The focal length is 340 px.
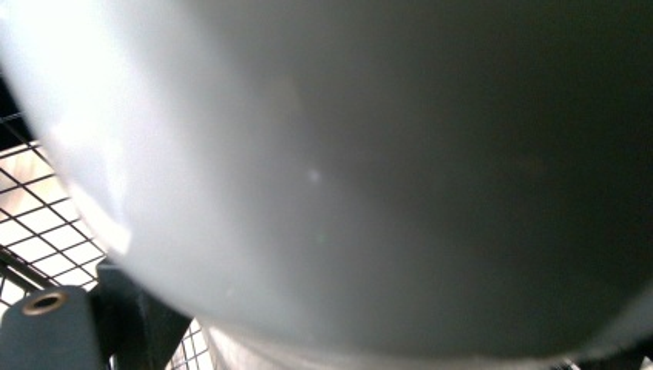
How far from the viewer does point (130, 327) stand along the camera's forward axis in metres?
0.066

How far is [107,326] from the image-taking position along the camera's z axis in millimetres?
63

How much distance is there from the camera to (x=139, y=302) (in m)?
0.065

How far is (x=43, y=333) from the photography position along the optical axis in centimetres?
5.4

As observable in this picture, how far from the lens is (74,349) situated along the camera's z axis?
0.052 m

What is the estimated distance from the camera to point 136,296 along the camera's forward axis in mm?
65
